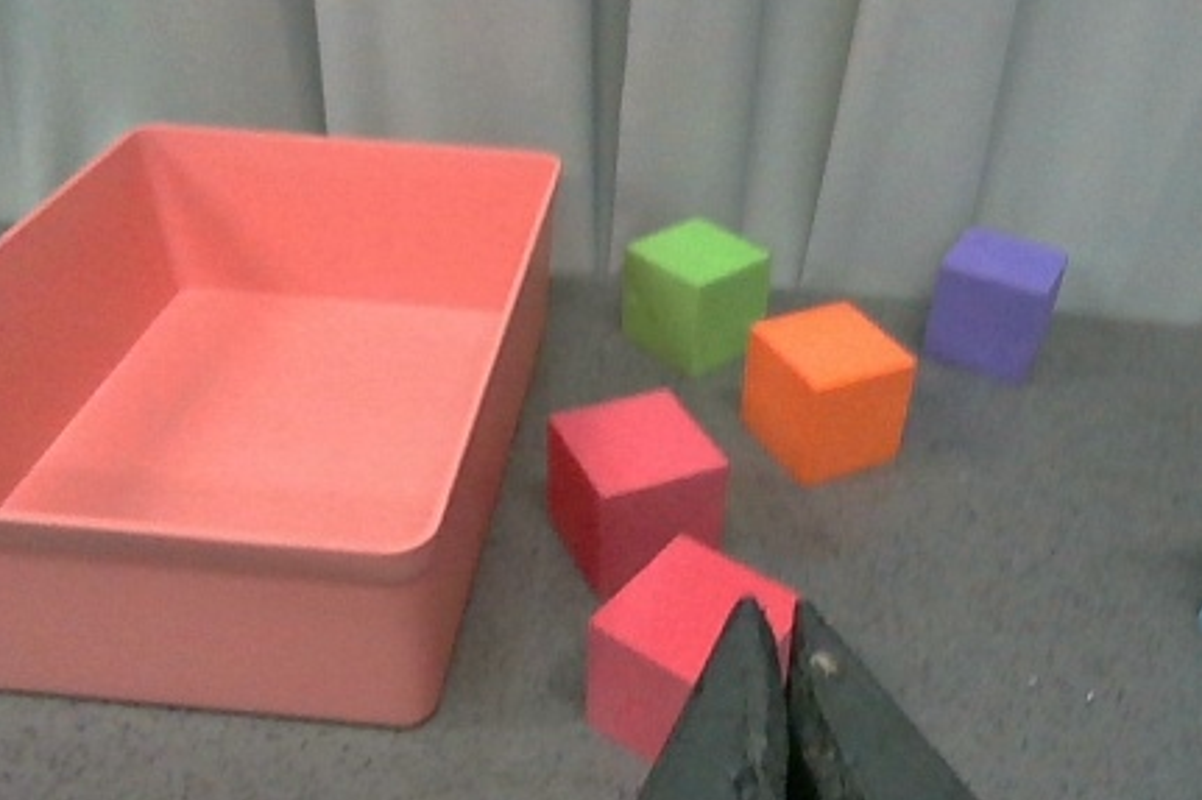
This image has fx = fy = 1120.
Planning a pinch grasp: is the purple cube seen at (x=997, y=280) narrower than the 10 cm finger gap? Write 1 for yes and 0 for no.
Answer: 1
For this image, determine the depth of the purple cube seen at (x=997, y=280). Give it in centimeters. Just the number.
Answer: 61.7
